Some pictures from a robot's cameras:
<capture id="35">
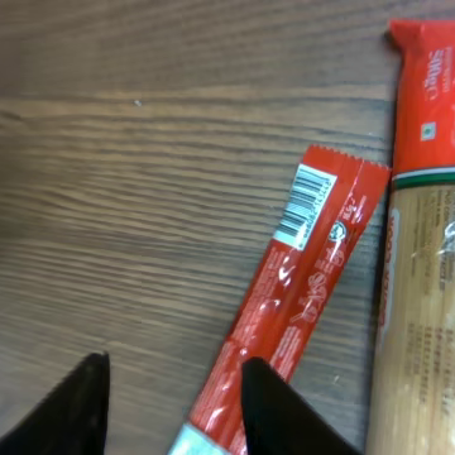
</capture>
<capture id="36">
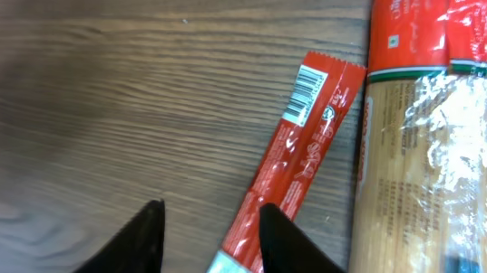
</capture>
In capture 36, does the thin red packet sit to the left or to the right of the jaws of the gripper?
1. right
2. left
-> 1. right
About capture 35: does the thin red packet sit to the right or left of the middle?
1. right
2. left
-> 1. right
